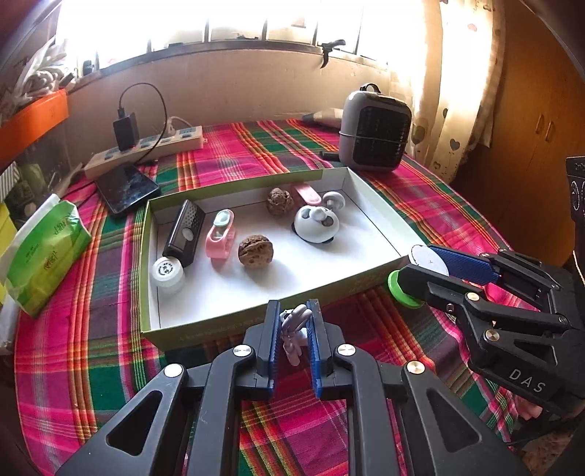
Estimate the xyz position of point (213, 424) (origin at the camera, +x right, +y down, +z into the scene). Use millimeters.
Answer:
(-21, 47, 44)

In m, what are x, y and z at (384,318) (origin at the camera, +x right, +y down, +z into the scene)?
(0.078, 0.058, 0.174)

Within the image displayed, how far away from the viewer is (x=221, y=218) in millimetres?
202

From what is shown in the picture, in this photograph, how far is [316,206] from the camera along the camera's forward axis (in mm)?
230

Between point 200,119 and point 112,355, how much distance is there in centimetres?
53.1

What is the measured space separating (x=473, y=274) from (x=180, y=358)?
0.707ft

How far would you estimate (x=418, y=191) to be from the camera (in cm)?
33.5

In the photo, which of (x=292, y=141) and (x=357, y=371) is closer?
(x=357, y=371)

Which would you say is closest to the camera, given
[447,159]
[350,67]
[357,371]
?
[357,371]

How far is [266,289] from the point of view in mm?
183

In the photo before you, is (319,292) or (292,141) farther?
(292,141)

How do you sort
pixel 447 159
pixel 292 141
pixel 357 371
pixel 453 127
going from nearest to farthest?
pixel 357 371 → pixel 292 141 → pixel 453 127 → pixel 447 159

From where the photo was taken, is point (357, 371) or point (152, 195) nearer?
point (357, 371)

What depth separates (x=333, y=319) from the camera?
0.170 m

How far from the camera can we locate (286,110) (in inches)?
20.86

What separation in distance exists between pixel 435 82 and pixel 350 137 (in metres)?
0.331

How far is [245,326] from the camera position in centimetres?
14.5

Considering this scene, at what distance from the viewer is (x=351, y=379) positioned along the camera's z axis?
0.065 metres

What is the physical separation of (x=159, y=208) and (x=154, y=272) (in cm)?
8.4

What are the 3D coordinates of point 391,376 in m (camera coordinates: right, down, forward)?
(0.035, 0.045, 0.065)

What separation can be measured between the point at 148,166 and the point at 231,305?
1.015 ft

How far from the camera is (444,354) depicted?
148 mm

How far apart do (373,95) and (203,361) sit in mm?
373
